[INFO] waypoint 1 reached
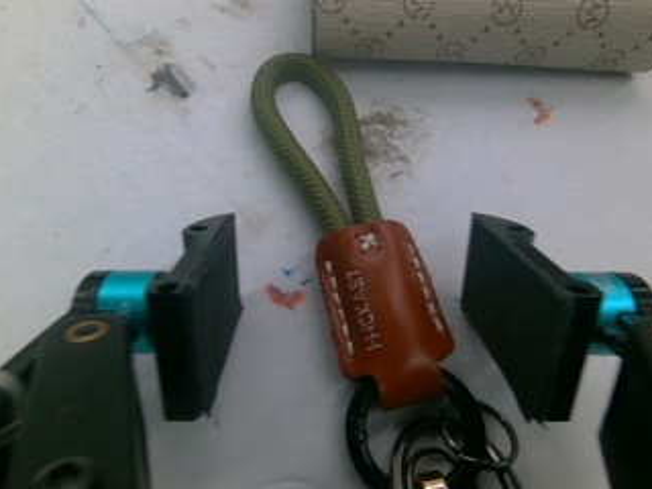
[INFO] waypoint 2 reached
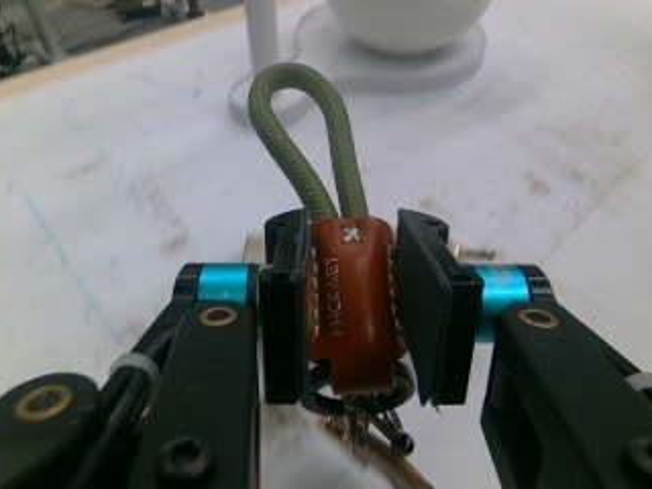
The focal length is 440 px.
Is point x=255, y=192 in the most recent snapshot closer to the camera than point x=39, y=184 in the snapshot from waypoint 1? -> No.
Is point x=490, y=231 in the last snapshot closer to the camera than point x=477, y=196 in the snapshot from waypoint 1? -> No.
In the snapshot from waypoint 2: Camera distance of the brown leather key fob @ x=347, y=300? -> 3.9 in.
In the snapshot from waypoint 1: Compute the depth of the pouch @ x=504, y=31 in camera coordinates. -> 5.0 in.
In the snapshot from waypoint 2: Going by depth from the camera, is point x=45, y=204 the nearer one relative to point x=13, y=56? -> Yes.
